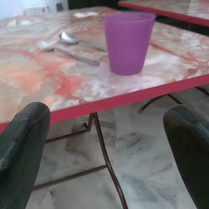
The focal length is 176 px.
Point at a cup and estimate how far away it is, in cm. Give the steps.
Location: (128, 42)
Endpoints: (106, 43), (148, 43)
Size in the image = 148 - 106 = 42 px
True size ≈ 6.0 cm
Depth = focal length · true size / size in the image = 176 · 6.0 / 42 = 25.1 cm
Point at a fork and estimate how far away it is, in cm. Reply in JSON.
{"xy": [65, 51], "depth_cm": 38.8}
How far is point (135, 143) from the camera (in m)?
1.057
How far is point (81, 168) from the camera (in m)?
0.952
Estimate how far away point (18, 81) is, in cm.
28.3
